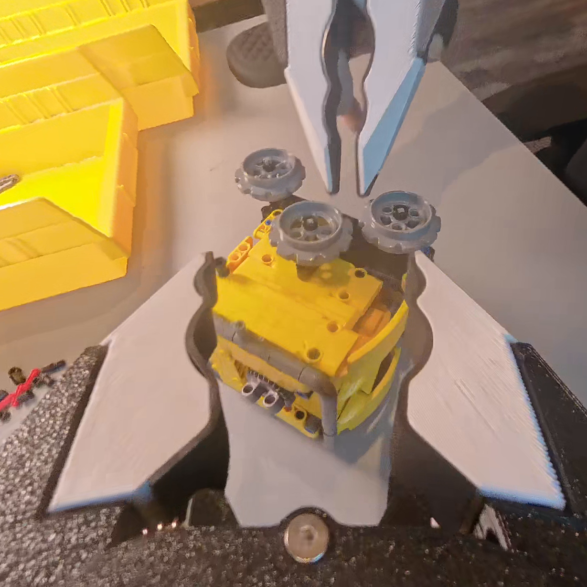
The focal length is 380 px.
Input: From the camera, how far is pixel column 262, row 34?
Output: 49.4 cm, roughly.
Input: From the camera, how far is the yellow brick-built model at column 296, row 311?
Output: 17.4 cm, roughly.
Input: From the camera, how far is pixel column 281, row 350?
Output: 16.5 cm, roughly.
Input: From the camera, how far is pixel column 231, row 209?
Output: 36.0 cm, roughly.
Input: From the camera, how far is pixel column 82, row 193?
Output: 41.2 cm, roughly.
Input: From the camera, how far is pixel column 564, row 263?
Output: 26.3 cm, roughly.
